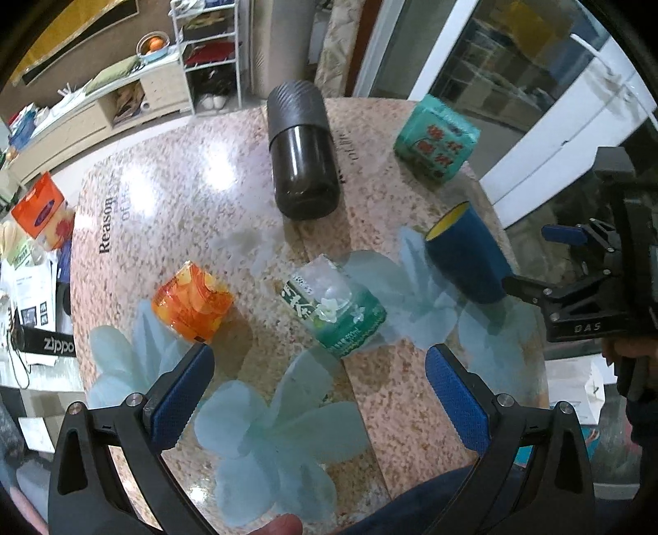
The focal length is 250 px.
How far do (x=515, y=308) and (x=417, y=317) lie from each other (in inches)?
7.36

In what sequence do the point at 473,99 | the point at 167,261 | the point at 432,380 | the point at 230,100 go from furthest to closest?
1. the point at 473,99
2. the point at 230,100
3. the point at 167,261
4. the point at 432,380

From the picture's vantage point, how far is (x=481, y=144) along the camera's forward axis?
5.211 ft

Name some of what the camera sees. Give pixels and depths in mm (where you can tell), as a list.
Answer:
- teal packet (436,138): 261 mm
- cup (467,257): 247 mm
- dark cylindrical flask (302,152): 230 mm
- speckled round table (185,198): 268 mm
- orange jar (191,303): 180 mm
- green-labelled clear bottle (333,305)

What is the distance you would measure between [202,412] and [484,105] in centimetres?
268.0

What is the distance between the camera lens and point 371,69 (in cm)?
110.2

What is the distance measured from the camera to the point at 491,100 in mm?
1493

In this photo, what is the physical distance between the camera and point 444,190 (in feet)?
1.100

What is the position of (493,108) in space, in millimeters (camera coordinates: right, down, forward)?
(1600, -1560, 1592)

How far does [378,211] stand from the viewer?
0.303 meters

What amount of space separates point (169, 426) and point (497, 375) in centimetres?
36.7

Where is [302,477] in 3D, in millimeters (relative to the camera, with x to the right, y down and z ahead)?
(-23, 215, 202)

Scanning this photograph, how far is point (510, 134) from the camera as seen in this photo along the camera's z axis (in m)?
1.801

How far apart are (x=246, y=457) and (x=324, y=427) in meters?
0.090

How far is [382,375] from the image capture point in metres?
0.248

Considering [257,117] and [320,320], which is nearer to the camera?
[320,320]

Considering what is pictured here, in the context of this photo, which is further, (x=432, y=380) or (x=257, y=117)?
(x=257, y=117)

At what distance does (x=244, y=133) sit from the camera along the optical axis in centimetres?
30.9
